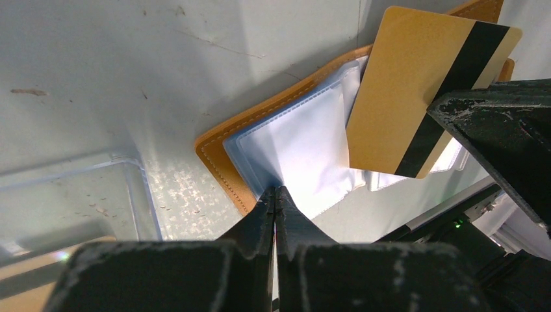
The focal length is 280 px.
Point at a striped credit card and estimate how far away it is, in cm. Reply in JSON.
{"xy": [440, 53], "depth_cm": 12.1}
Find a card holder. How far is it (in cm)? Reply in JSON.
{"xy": [217, 162], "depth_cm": 12.6}
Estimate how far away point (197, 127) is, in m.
0.113
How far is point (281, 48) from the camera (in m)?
0.109
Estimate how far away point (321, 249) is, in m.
0.033
